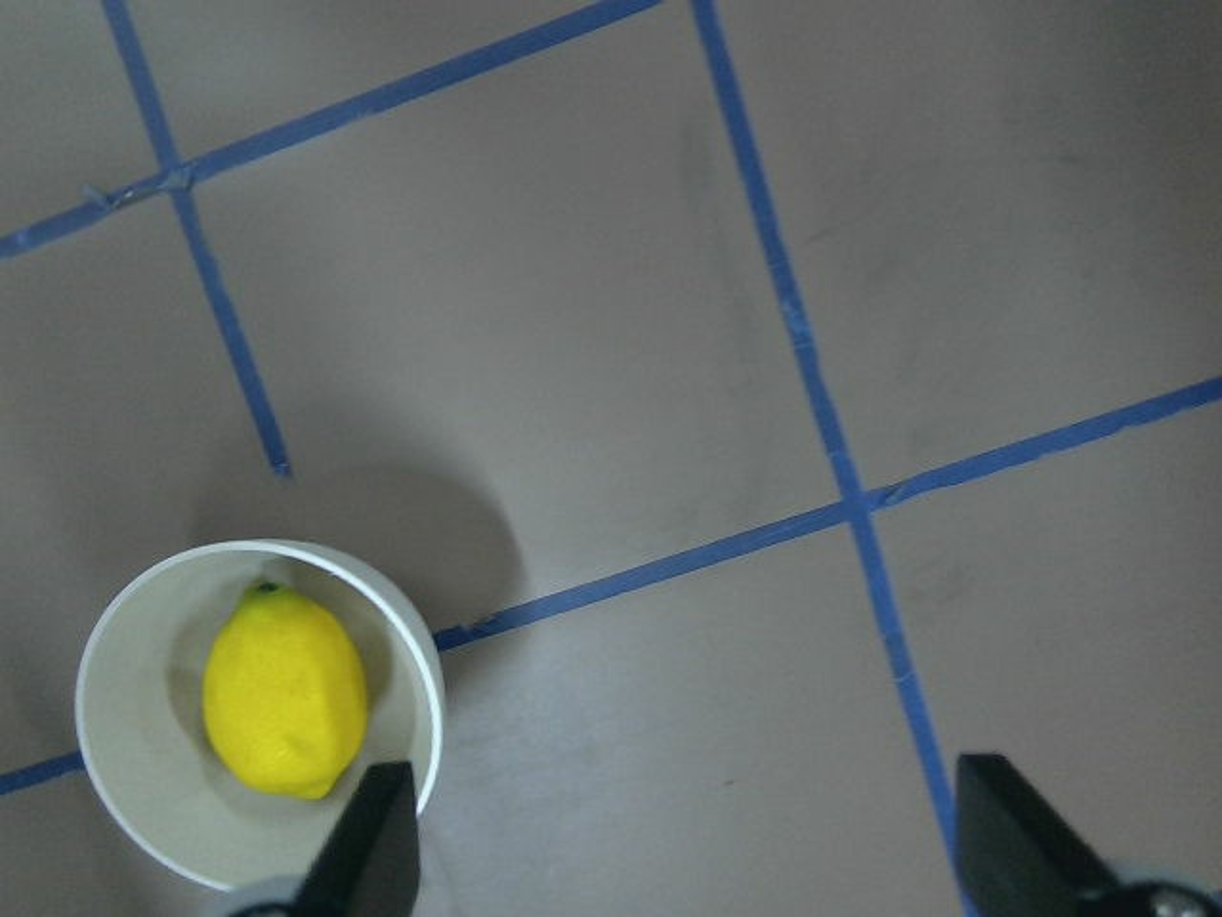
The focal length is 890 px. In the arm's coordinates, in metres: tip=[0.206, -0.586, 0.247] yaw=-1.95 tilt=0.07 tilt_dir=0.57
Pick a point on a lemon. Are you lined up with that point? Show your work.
Lemon: pixel (287, 707)
Going straight down, the gripper lands at: (672, 543)
Error right in the picture ≈ -0.161 m
Error up in the picture ≈ -0.057 m
Picture right, in the arm's axes = (cos(yaw), sin(yaw)) = (cos(-1.95), sin(-1.95)) = (-0.370, -0.929)
Picture up, in the arm's axes = (-sin(yaw), cos(yaw)) = (0.929, -0.370)
Move = error right · picture right + error up · picture up = -0.161 · (-0.370, -0.929) + (-0.057) · (0.929, -0.370) = (0.007, 0.171) m
New position = tip + move = (0.206, -0.586) + (0.007, 0.171) = (0.213, -0.415) m
Distance to move = √(0.007² + 0.171²) = 0.171 m
Lined up (within 0.02 m)? 0.171 ≥ 0.02, so no
